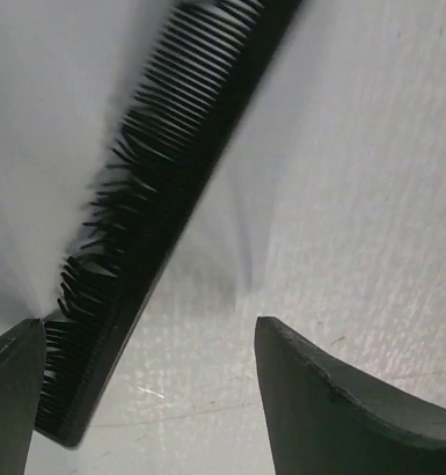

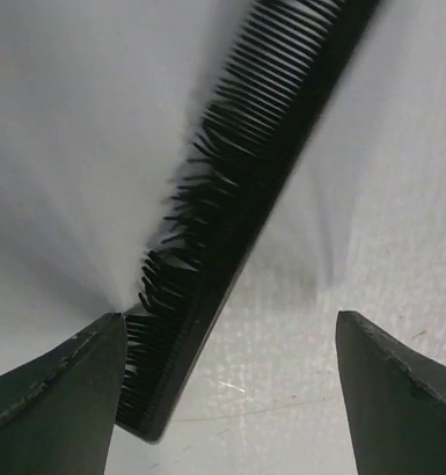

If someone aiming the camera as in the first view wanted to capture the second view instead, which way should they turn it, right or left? Left
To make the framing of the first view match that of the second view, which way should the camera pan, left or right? Left
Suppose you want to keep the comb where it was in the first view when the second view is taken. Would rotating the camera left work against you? Yes
